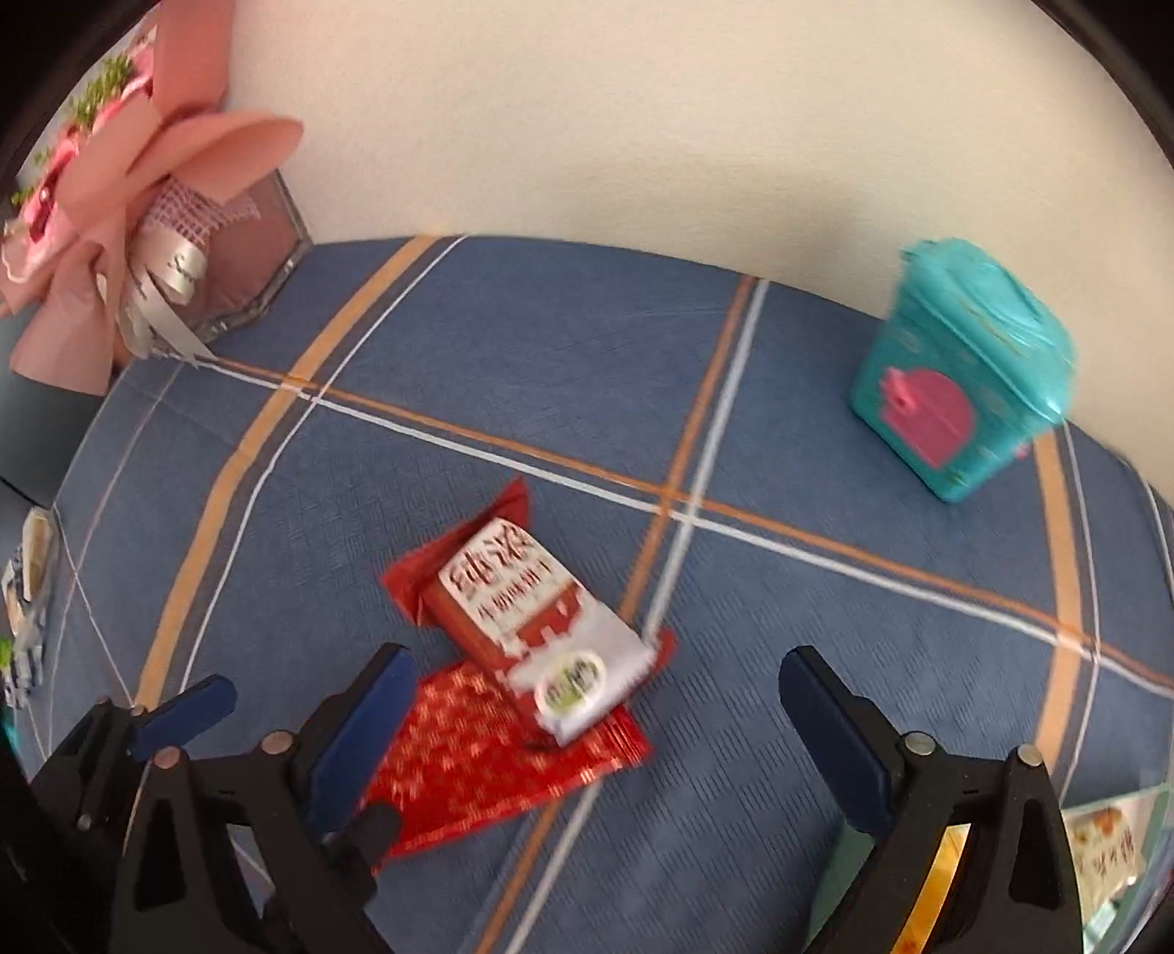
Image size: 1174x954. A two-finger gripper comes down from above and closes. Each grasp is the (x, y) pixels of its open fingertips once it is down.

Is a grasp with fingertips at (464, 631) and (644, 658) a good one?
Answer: No

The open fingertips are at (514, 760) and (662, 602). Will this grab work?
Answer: Yes

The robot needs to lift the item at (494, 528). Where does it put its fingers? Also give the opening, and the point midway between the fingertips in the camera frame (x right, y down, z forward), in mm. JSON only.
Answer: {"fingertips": [[468, 693], [597, 558]], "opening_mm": 63, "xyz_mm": [-21, 36, 144]}

